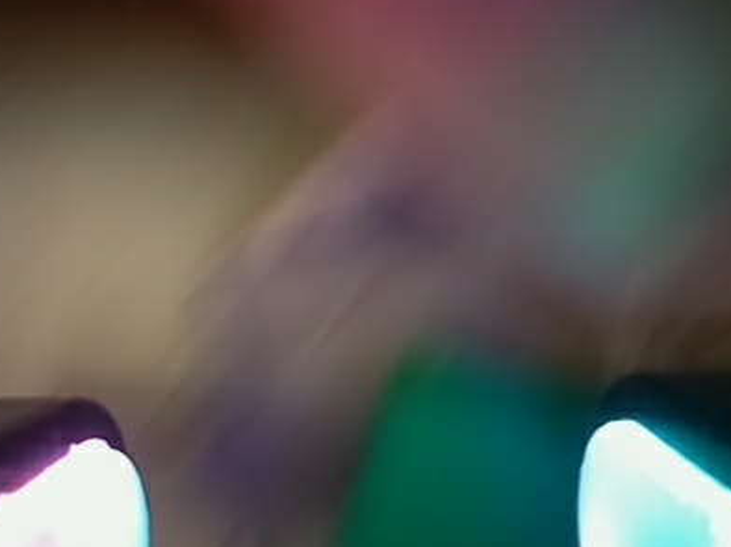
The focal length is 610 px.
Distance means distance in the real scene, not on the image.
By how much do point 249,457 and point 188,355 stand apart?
1.9 cm

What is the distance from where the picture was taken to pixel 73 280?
96mm

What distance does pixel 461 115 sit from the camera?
102mm

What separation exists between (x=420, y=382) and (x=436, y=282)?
1.7 cm

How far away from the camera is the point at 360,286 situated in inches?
3.97

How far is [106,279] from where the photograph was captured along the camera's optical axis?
0.318 feet

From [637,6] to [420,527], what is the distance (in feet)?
0.316

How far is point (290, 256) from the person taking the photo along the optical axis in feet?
0.327

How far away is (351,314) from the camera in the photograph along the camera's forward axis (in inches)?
3.97

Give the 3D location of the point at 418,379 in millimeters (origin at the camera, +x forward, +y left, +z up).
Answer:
(102, -9, -17)

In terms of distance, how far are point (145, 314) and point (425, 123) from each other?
2.19 inches

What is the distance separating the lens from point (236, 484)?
0.328 ft

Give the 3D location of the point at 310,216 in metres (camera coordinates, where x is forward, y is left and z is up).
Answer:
(0.100, 0.009, 0.009)

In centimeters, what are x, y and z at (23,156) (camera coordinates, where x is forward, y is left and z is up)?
(9.5, 5.6, 1.9)

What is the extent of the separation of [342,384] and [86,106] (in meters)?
0.062

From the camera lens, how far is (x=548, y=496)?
10.5 centimetres

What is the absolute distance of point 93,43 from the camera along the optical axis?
0.312ft

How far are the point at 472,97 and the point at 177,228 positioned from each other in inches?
2.11
